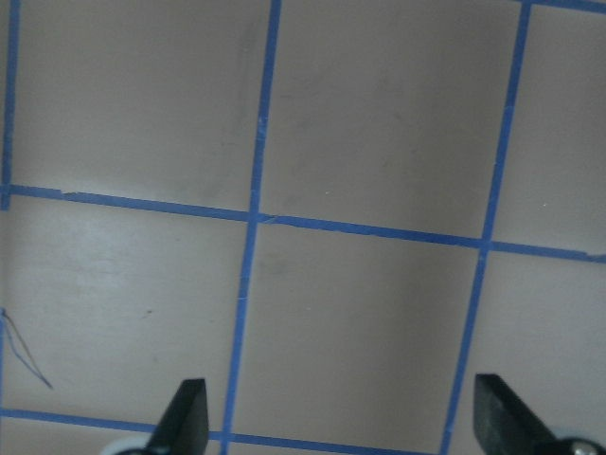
From this vantage point, how far off is the point at (335, 350)?
46.2 centimeters

From this vantage point, how far off is the point at (414, 206)?
44.3 centimeters

From this vantage point, how far off is the point at (535, 88)?
42.9 centimeters

From this vantage point, how far off is the point at (492, 233)?
44.8 centimeters

From this vantage point, how far off is the point at (503, 343)?
46.5 centimeters

From this vantage point, how far off is the point at (499, 440)?
12.6 centimeters

Depth to the point at (107, 143), please.
42.9 centimeters

The point at (107, 143) from the point at (414, 206), distance?
30.8 centimeters

